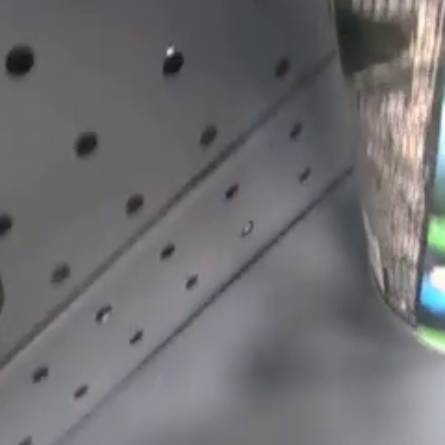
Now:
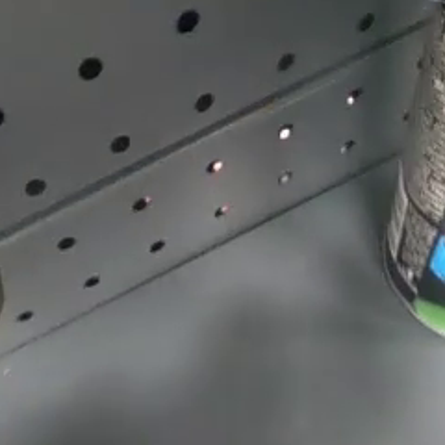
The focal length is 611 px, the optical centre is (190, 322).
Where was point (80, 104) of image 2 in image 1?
[6, 254]
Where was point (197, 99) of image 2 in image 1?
[130, 202]
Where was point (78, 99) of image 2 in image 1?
[2, 249]
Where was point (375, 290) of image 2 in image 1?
[374, 321]
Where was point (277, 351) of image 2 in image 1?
[288, 409]
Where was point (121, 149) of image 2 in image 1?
[65, 273]
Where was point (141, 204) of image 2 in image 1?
[107, 310]
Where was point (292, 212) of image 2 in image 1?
[266, 254]
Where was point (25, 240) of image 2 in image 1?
out of view
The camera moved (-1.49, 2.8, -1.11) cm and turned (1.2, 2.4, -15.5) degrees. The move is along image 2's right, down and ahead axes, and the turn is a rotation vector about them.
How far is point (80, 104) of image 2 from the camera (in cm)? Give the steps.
Match in image 1: (6, 254)
Lens distortion: small
Without the rotation = (6, 254) rotated by (-1.2, -2.4, 15.5) degrees = (2, 215)
Disparity in y = 215 - 104 = 111 px
Pixels from centre = 215 - 322 = -107 px
Depth = (focal length * move down - pixels from centre * move ahead) / disparity = (611 * 2.8 - (-107) * (-1.11)) / 111 = (1710.8 - 118.77) / 111 = 1592.03 / 111 = 14.3 cm
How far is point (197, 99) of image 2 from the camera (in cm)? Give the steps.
Match in image 1: (130, 202)
Lens distortion: small
Without the rotation = (130, 202) rotated by (-1.2, -2.4, 15.5) degrees = (137, 200)
Disparity in y = 200 - 99 = 101 px
Pixels from centre = 200 - 322 = -122 px
Depth = (focal length * move down - pixels from centre * move ahead) / disparity = (611 * 2.8 - (-122) * (-1.11)) / 101 = (1710.8 - 135.42) / 101 = 1575.38 / 101 = 15.6 cm
